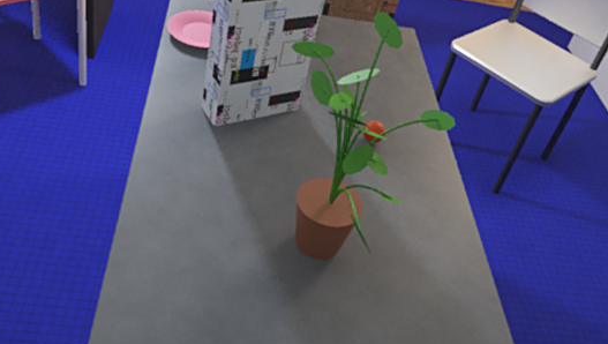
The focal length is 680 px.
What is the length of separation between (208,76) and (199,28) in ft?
1.028

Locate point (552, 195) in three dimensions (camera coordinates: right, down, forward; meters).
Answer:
(0.986, 0.093, 2.727)

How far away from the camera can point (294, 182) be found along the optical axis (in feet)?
3.980

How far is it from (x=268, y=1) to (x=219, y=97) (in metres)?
0.203

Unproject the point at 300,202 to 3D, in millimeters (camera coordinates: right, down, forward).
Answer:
(-5, 47, 1041)

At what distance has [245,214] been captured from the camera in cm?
113.3

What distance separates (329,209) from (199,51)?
0.597 metres

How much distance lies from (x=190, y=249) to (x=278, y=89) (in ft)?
1.311

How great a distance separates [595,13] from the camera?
2.518 meters

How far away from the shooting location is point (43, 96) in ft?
8.467

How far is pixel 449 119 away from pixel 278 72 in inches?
16.43

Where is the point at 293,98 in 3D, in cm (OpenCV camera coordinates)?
(-2.1, -14.6, 134.8)

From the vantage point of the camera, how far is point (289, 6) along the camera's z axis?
1181 millimetres

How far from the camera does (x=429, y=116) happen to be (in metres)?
0.993

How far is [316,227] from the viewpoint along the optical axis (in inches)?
40.43

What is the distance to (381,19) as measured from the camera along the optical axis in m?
0.911

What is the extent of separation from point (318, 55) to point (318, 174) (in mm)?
332

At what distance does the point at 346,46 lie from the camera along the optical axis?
5.253ft
